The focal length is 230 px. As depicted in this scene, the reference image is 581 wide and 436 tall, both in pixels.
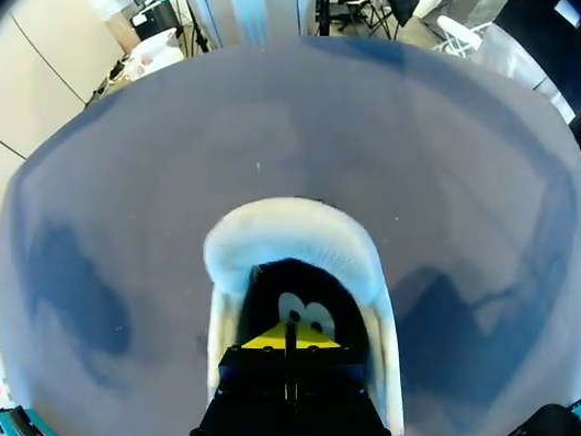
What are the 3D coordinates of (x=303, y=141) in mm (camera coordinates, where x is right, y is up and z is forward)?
(11, 67, 196)

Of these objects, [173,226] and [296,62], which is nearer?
[173,226]

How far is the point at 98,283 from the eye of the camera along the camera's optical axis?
17.2cm

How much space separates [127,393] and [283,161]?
273 millimetres

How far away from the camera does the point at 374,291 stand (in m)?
0.060

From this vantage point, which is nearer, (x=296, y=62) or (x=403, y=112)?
(x=403, y=112)

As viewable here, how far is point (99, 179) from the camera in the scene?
21.1cm

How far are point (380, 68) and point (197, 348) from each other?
1.142 ft

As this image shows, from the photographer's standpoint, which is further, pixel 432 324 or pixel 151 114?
pixel 151 114

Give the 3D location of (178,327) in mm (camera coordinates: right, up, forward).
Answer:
(-91, -86, 155)

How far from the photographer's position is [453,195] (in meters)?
0.171

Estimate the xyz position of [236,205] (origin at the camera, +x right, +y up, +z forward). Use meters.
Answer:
(-0.043, 0.010, 0.182)

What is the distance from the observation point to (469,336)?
132 millimetres

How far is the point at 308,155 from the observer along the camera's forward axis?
0.191 m

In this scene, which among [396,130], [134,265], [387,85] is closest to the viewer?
[134,265]

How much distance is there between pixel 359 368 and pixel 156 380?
0.607 ft

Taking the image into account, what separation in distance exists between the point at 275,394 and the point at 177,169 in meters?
0.203

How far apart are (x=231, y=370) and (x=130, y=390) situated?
191 mm

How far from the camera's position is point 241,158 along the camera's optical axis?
195 mm

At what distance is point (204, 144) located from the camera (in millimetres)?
205

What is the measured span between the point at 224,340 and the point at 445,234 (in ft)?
0.586

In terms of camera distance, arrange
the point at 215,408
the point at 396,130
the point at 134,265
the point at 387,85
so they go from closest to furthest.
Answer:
the point at 215,408
the point at 134,265
the point at 396,130
the point at 387,85

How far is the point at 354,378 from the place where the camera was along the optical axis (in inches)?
2.47
